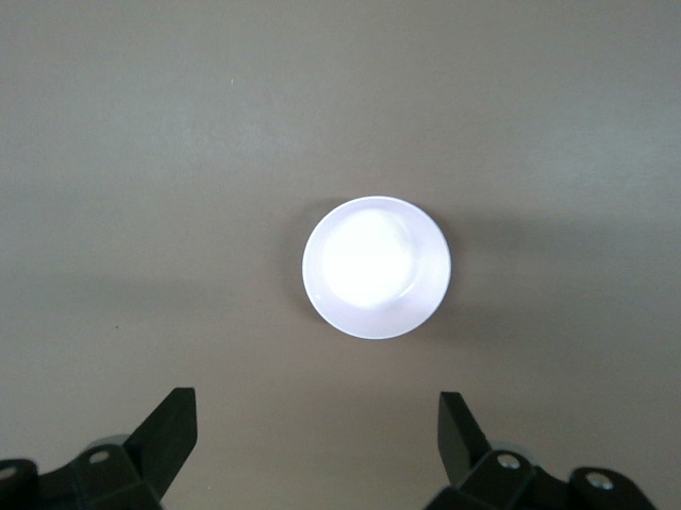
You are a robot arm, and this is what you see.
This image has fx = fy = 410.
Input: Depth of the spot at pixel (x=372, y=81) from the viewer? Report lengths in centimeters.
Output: 35.2 cm.
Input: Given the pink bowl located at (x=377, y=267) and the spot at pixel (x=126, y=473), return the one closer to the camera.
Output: The spot at pixel (x=126, y=473).
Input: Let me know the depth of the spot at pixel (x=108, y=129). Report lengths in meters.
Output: 0.365 m.
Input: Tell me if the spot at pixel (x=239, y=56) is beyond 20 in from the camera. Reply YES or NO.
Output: NO.
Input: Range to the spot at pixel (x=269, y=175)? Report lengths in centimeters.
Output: 36.9 cm.
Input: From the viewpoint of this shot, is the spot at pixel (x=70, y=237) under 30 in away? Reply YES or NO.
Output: YES.
